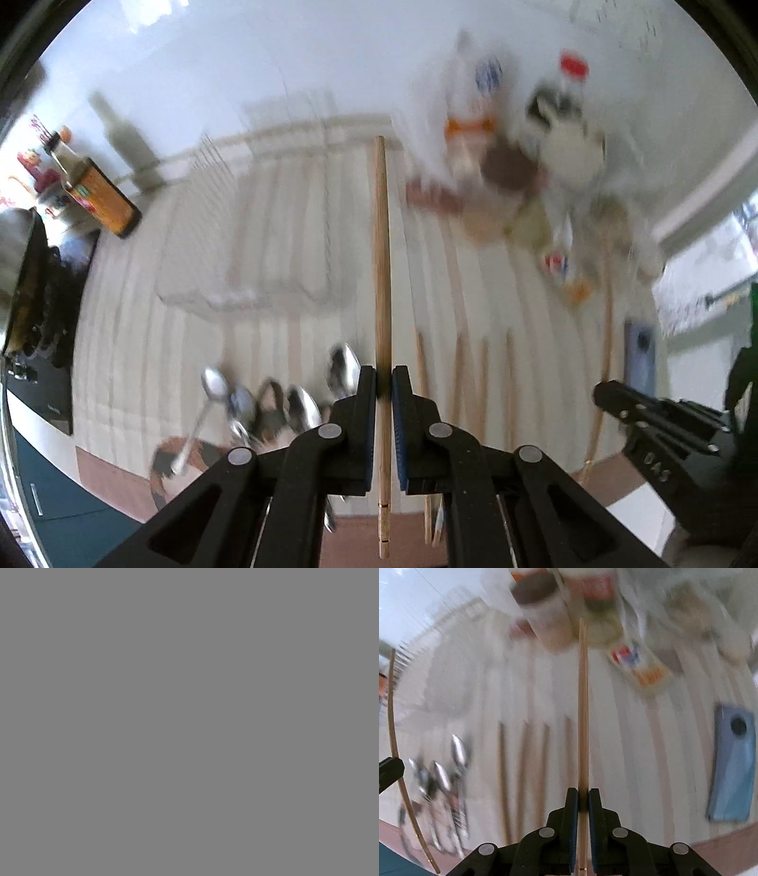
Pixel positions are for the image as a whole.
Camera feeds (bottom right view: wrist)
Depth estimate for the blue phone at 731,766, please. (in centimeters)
18.6 cm
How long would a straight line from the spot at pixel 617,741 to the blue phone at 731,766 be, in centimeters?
16.1 cm
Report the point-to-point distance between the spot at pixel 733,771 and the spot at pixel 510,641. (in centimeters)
40.7 cm
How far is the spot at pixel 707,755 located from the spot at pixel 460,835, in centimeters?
38.7 cm
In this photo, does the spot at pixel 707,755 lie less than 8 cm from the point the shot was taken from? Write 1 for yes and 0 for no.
0
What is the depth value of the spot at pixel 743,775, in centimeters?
17.7 cm
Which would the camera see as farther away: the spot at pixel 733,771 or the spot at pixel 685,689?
the spot at pixel 685,689
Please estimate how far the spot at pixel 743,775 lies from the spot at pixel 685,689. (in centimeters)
14.7 cm
